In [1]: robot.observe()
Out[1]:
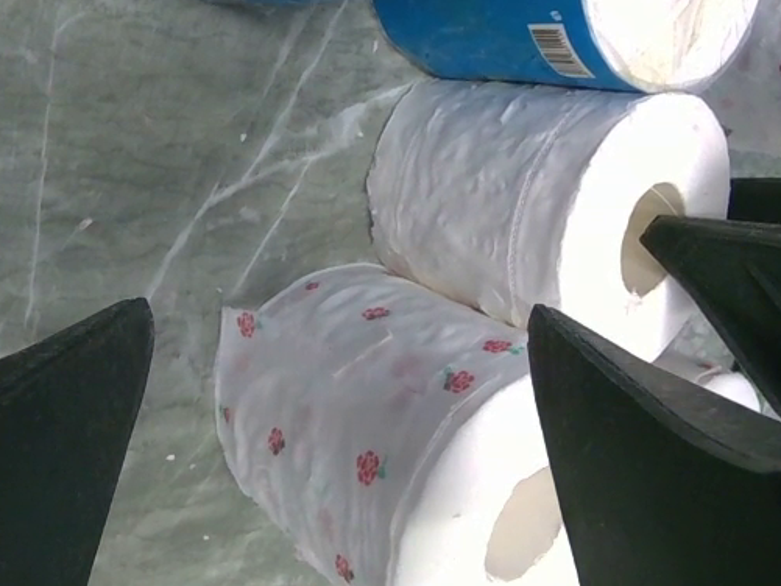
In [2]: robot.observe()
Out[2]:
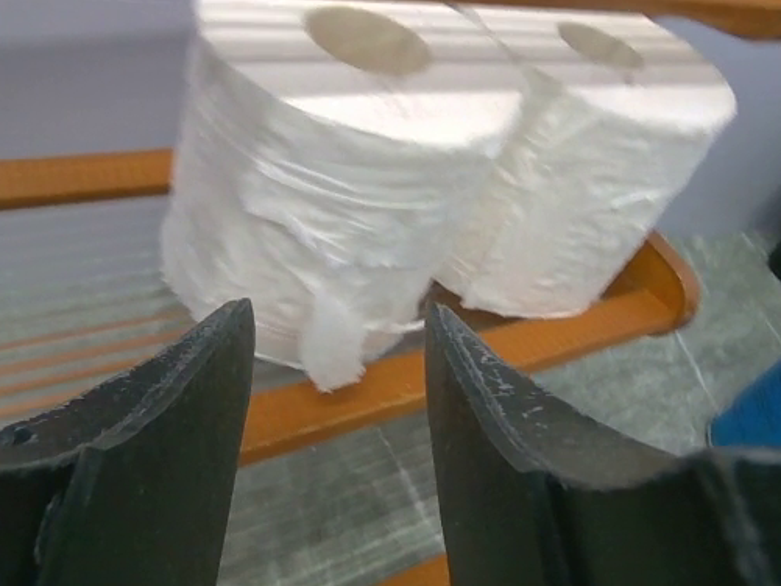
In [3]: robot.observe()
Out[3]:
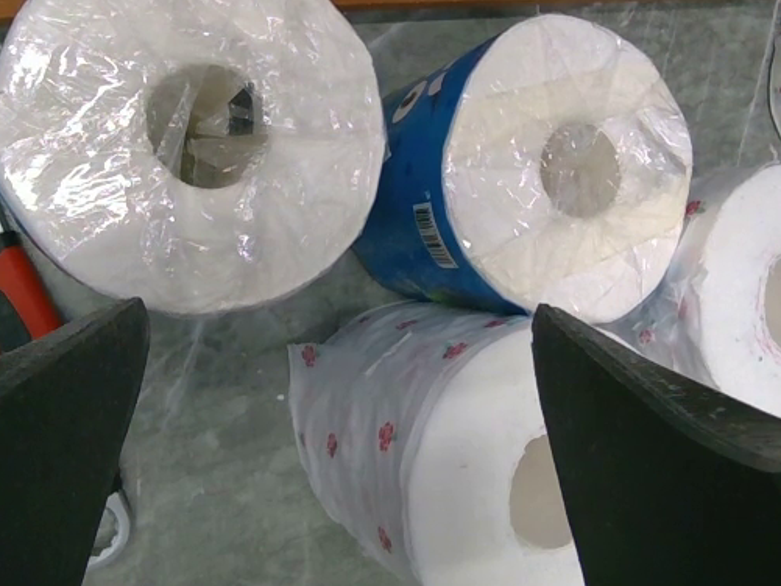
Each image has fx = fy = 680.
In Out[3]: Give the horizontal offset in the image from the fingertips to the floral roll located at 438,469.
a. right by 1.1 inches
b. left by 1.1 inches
a

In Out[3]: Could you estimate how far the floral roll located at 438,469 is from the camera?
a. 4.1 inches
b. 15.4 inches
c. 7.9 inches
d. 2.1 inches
c

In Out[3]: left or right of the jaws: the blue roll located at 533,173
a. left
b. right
b

